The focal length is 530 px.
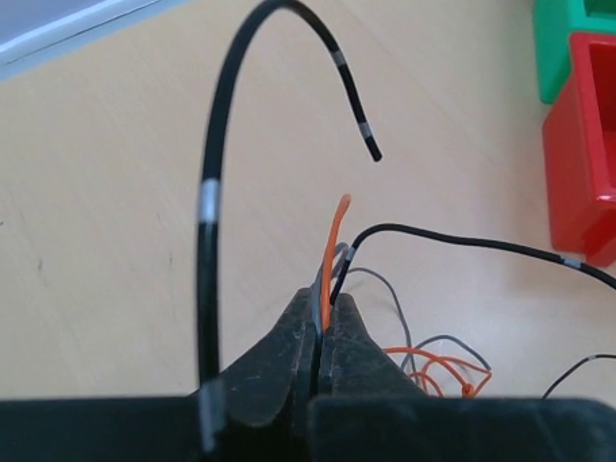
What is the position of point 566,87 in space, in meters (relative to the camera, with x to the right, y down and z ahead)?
(0.160, -0.089, 0.316)

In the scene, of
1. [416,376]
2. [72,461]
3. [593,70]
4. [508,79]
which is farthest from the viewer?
[508,79]

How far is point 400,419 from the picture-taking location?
33 millimetres

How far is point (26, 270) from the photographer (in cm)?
33.4

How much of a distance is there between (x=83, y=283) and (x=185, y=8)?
0.235 m

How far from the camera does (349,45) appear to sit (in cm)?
40.7

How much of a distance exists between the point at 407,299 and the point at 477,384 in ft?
0.207

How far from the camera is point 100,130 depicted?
0.379 meters

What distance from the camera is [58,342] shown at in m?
0.313

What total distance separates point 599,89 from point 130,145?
0.313m

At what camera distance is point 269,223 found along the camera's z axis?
13.45 inches

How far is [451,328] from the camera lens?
0.306 metres

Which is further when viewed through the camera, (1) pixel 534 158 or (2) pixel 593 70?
(1) pixel 534 158

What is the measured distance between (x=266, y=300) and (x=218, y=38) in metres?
0.217

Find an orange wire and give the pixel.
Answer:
(332, 234)

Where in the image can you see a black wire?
[211,154]

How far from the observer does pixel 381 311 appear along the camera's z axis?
0.312m

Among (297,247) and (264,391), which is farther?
(297,247)

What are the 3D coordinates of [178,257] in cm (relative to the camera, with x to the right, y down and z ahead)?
(-7.9, 1.6, 33.3)
